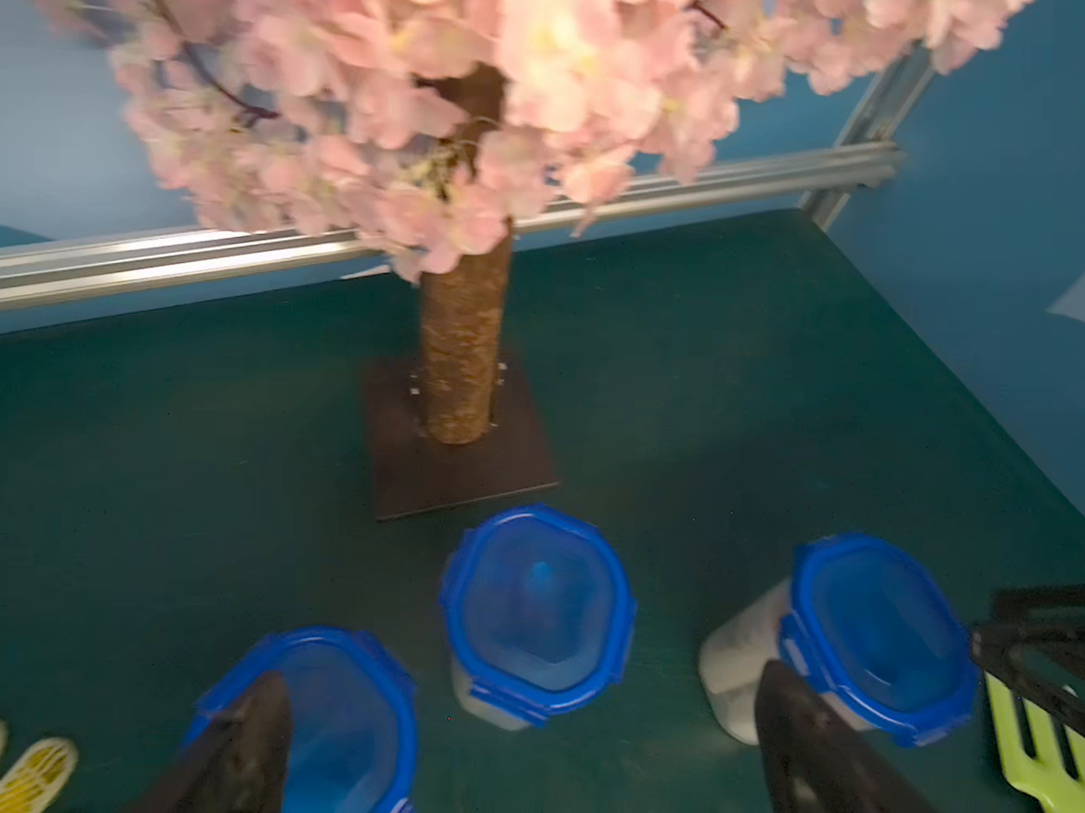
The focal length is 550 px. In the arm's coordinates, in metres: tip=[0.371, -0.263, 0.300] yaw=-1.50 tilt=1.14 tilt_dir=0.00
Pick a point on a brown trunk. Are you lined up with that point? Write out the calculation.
Brown trunk: at (462, 298)
Spot straight below the gripper: (445, 786)
Offset right in the image ~ -0.015 m (measured in the arm's xy plane; from this camera angle, the point appears right of the landing spot)
Offset up in the image ~ 0.205 m
Image right, in the arm's axes = (cos(yaw), sin(yaw)) = (cos(-1.50), sin(-1.50)) = (0.071, -0.997)
Image up, in the arm's axes = (-sin(yaw), cos(yaw)) = (0.997, 0.071)
Move = offset right * image right + offset up * image up = -0.015 * (0.071, -0.997) + 0.205 * (0.997, 0.071) = (0.203, 0.030) m
New position = tip + move = (0.371, -0.263) + (0.203, 0.030) = (0.574, -0.233) m
Distance to move = sqrt(0.203**2 + 0.030**2) = 0.205 m
Lined up (within 0.02 m)? 0.205 >= 0.02, so no
